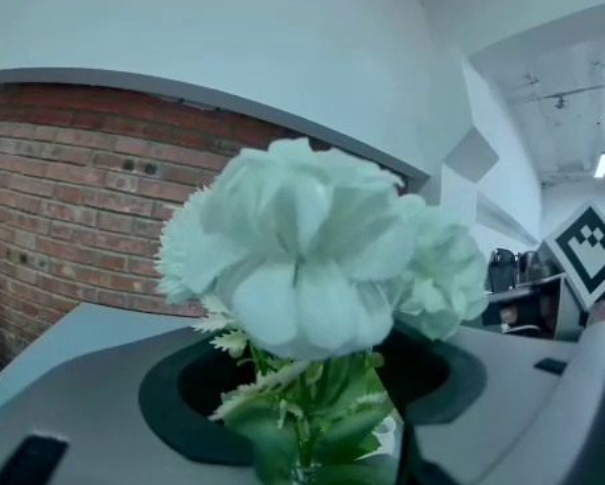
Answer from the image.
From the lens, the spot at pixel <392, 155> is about 26.6 inches away.
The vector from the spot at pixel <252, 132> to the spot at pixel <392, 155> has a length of 20.7 inches.
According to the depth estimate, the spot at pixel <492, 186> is 43.0 inches from the camera.
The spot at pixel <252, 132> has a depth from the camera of 23.5 inches.
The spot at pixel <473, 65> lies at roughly 24.2 inches from the camera.
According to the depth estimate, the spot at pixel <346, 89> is 22.2 inches from the camera.
